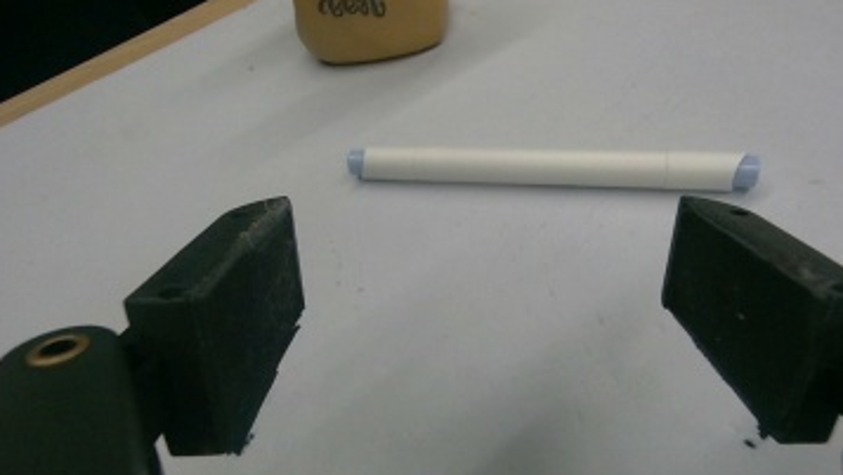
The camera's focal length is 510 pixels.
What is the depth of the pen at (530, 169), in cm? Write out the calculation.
Actual span: about 14.5 cm
Opposite edges: (348, 167), (756, 172)
Span in pixels = sqrt((756 - 348)^2 + (172 - 167)^2) = 408 px
Distance from the camera = focal length * actual span / span in pixels = 510 * 14.5 / 408 = 18.1 cm
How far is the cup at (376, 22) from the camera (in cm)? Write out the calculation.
Actual span: about 7.4 cm
Opposite edges: (296, 22), (447, 22)
Span in pixels = 447 - 296 = 151 px
Distance from the camera = focal length * actual span / span in pixels = 510 * 7.4 / 151 = 25.0 cm
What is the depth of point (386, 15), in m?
0.242
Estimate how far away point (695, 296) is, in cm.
9.6
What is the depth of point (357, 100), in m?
0.246
